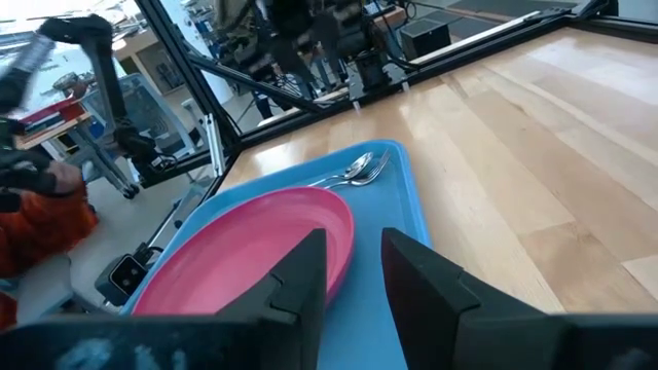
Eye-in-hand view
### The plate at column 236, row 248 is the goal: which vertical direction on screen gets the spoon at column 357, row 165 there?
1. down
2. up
1. down

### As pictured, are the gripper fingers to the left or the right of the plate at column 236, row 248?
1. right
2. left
1. right

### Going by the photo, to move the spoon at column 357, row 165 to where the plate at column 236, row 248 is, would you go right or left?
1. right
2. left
2. left

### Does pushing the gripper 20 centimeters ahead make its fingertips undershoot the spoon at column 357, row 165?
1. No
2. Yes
2. Yes

